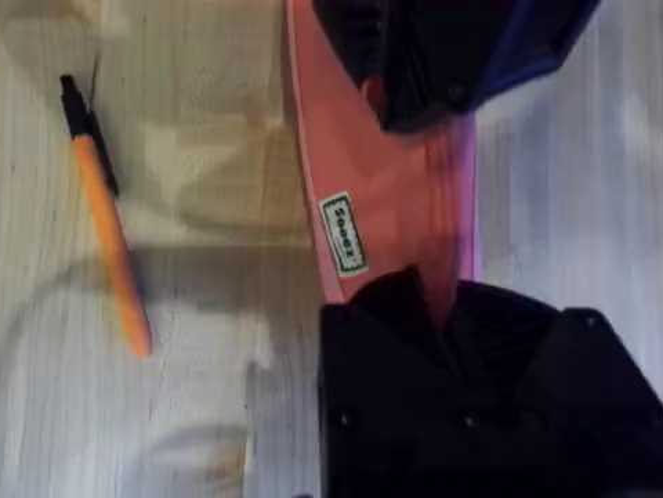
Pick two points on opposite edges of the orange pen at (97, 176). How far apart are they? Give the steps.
True span: about 14.5 cm
Edge pixels: (70, 77), (146, 355)
Apparent span = sqrt((146 - 70)^2 + (355 - 77)^2) = 288 px
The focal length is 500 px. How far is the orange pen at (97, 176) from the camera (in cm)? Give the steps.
Depth = focal length * true span / apparent span = 500 * 14.5 / 288 = 25.2 cm
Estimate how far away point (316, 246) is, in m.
0.249
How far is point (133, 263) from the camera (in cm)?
25.3
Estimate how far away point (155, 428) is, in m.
0.245
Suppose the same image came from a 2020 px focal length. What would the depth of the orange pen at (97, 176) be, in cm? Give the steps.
Depth = focal length * true span / apparent span = 2020 * 14.5 / 288 = 101.7 cm
